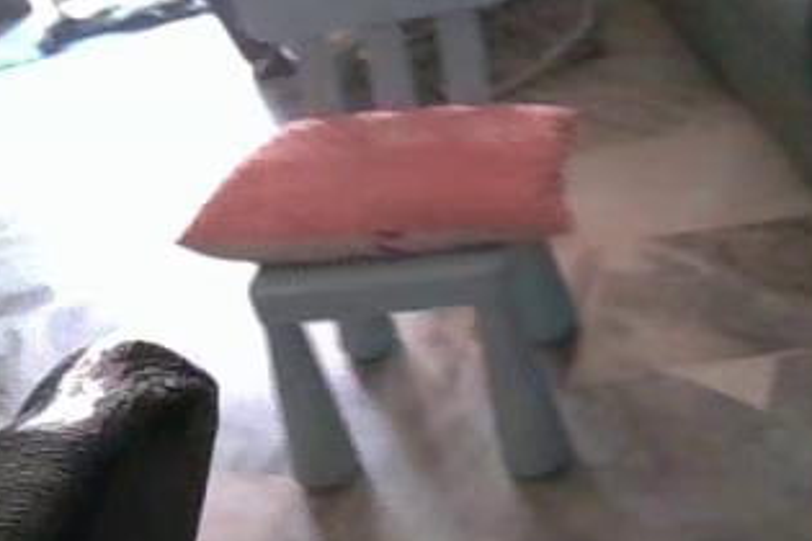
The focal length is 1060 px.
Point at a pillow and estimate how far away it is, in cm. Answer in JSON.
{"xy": [431, 179], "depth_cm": 108.3}
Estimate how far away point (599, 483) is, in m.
1.18
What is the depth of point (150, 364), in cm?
9.8
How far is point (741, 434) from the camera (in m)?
1.20
